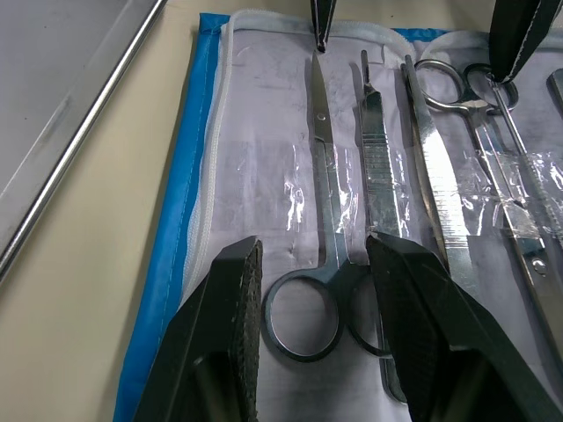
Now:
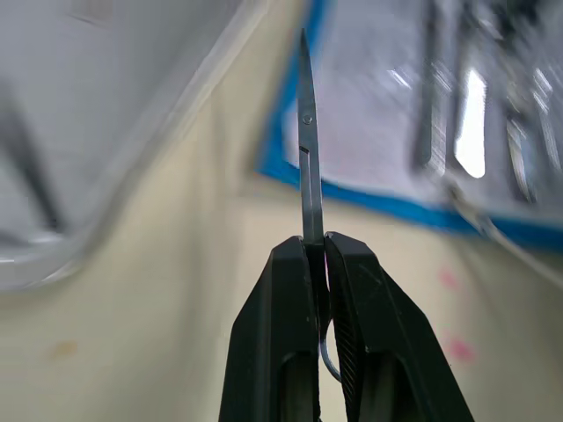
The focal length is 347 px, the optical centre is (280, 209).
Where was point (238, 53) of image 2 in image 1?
[94, 214]
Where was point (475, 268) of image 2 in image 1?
out of view
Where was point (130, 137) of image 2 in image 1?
out of view
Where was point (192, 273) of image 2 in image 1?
out of view
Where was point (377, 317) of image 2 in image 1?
on the gripper
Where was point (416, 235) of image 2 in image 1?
out of view
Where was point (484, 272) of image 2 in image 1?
out of view
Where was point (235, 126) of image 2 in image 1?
[95, 354]
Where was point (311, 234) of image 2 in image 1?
on the gripper
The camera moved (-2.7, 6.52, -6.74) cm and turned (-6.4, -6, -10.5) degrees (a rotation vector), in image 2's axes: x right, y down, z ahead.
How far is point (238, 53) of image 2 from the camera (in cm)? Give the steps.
Match in image 1: (94, 214)
Lens distortion: small
With the camera's turn undone = (94, 214) rotated by (6.4, 6, 10.5) degrees = (142, 146)
Shift in x = 142 - 238 = -96 px
Pixels from centre = 142 - 280 = -138 px
Depth = (focal length * move right - pixels from centre * move ahead) / shift = (347 * (-2.7) - (-138) * (-6.74)) / (-96) = (-936.9 - 930.12) / (-96) = -1867.02 / (-96) = 19.4 cm
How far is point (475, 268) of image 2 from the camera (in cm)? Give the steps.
Match in image 1: out of view, so can't triangulate
Depth by eye: about 15.3 cm
